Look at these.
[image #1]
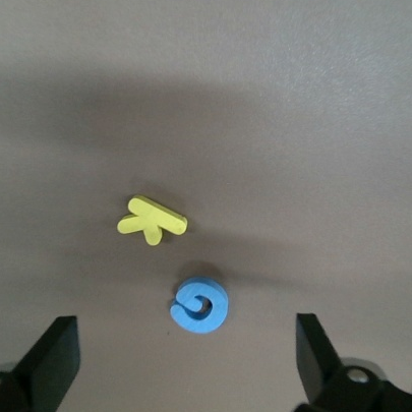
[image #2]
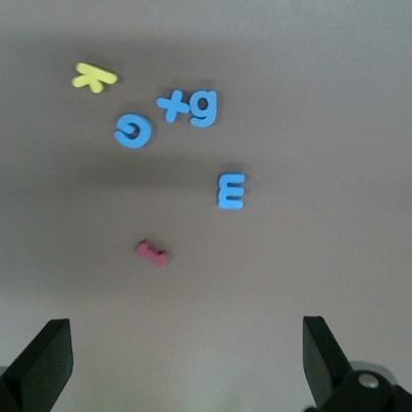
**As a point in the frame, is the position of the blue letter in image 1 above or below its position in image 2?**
Below

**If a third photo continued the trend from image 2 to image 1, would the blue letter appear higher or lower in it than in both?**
Lower

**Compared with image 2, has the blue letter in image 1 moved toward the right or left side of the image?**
Right

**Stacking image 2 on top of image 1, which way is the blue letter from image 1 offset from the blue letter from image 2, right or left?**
Right

